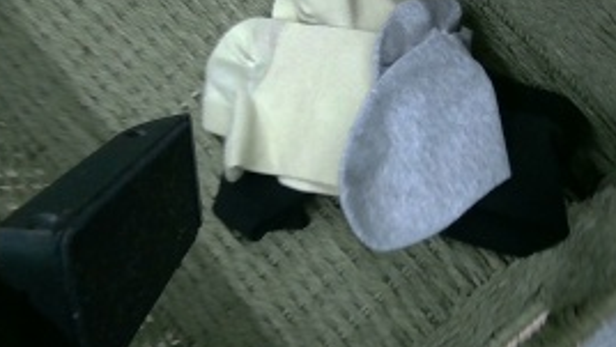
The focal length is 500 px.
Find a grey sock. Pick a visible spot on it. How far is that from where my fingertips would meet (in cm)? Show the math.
Where the fingertips would meet: pixel (422, 132), depth ≈ 11.2 cm
Grey sock: pixel (426, 159), depth ≈ 22.4 cm
Forward = object depth - fingertip depth = 22.4 - 11.2 = 11.2 cm
Right of the fingertips ≈ 1.1 cm
Down from the fingertips ≈ 1.9 cm
Total distance = sqrt(forward^2 + right^2 + down^2) = sqrt(11.2^2 + 1.1^2 + 1.9^2) = 11.4 cm
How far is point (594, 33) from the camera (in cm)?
19.3
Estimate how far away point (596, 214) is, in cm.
21.0
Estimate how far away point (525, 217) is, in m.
0.216
